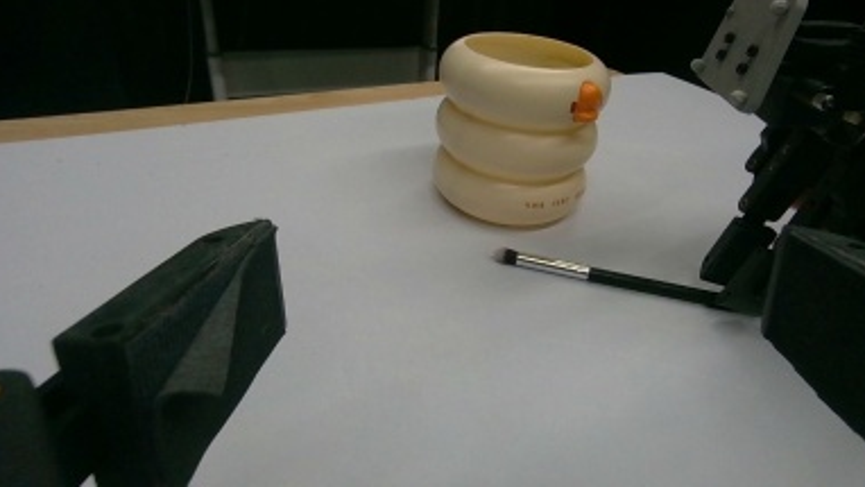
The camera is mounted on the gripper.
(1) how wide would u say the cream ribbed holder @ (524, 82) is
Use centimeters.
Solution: 9.5 cm
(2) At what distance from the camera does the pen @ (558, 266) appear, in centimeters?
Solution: 27.7 cm
